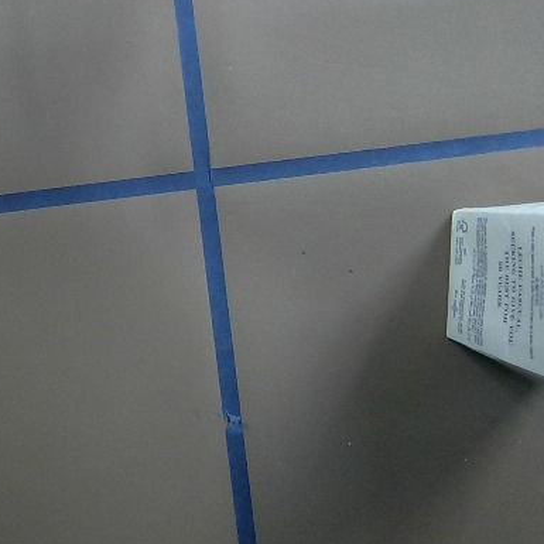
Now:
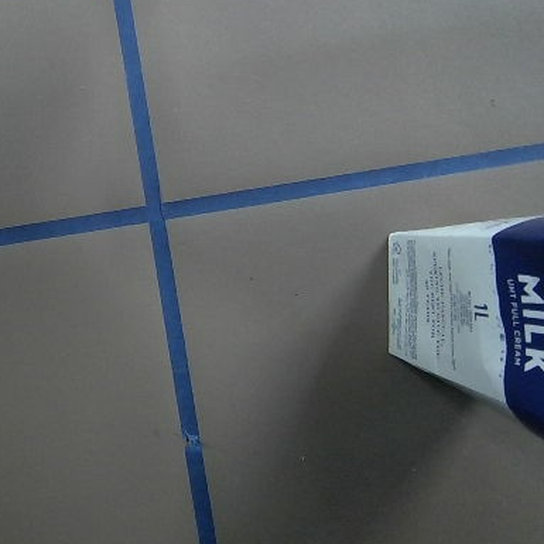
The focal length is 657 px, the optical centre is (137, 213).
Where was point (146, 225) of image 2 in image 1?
[193, 192]
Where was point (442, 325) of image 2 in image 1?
[519, 310]
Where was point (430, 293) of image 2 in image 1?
[504, 275]
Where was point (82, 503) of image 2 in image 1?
[115, 482]
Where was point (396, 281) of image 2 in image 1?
[459, 261]
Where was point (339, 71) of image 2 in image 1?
[408, 32]
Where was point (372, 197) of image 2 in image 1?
[436, 170]
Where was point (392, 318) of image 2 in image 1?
[452, 300]
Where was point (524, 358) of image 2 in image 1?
out of view
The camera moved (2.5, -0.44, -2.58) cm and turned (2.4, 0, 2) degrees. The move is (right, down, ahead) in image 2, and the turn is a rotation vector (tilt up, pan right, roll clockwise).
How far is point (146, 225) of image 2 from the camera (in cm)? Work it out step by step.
In image 1: (193, 192)
Lens distortion: small
Without the rotation = (193, 192) rotated by (-2.4, 0, -2) degrees = (193, 218)
Parallax in x = 193 - 146 = 47 px
Pixels from centre = 193 - 137 = 56 px
Depth = (focal length * move right - pixels from centre * move ahead) / parallax = (657 * 2.5 - 56 * (-2.58)) / 47 = (1642.5 - (-144.48)) / 47 = 1786.98 / 47 = 38.0 cm
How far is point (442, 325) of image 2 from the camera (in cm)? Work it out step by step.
In image 1: (519, 310)
Lens distortion: small
Without the rotation = (519, 310) rotated by (-2.4, 0, -2) degrees = (525, 325)
Parallax in x = 525 - 442 = 83 px
Pixels from centre = 525 - 137 = 388 px
Depth = (focal length * move right - pixels from centre * move ahead) / parallax = (657 * 2.5 - 388 * (-2.58)) / 83 = (1642.5 - (-1001.04)) / 83 = 2643.54 / 83 = 31.8 cm
